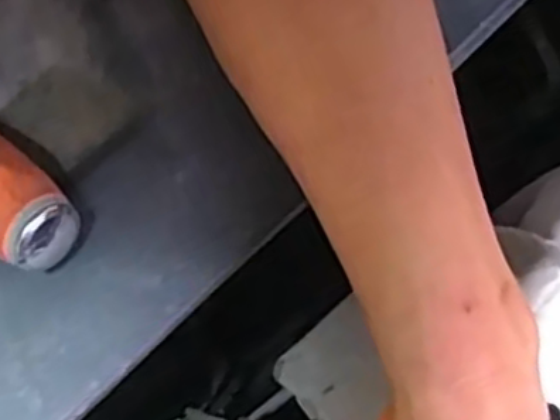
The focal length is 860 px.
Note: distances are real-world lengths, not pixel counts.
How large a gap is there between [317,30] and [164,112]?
0.242 ft

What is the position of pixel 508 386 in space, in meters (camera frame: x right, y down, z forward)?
(0.064, 0.049, 0.251)

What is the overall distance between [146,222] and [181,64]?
6.0 centimetres

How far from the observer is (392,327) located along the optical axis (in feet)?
0.831

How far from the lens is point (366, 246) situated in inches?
10.18

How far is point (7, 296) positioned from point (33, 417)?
4.0 centimetres

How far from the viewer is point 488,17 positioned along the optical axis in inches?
12.70

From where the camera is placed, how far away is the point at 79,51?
329mm

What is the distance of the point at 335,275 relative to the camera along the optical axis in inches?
35.22

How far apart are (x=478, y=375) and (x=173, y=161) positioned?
4.92 inches

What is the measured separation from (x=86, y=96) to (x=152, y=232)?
70 mm

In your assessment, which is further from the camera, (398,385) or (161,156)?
(161,156)

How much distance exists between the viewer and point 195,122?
1.001 feet

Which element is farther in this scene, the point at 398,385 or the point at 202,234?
the point at 202,234

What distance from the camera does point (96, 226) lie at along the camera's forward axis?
0.297m

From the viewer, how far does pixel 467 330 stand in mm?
248

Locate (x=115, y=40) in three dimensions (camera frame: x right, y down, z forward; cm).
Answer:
(-6.3, -6.4, 32.2)

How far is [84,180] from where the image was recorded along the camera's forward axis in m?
0.303

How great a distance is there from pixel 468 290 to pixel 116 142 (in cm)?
13.6

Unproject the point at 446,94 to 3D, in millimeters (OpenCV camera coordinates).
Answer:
(53, -37, 275)
